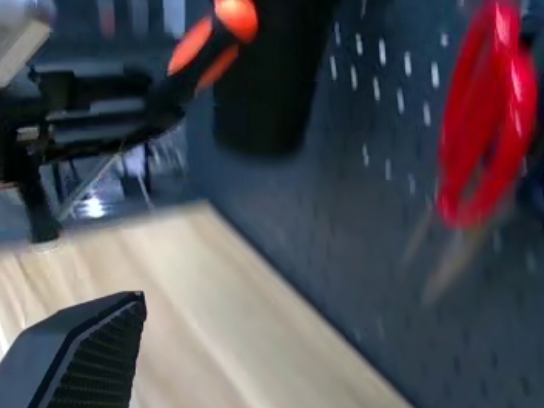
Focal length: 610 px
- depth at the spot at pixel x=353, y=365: 0.453 metres.
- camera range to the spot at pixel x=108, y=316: 0.089 metres.
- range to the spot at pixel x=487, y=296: 0.328 metres.
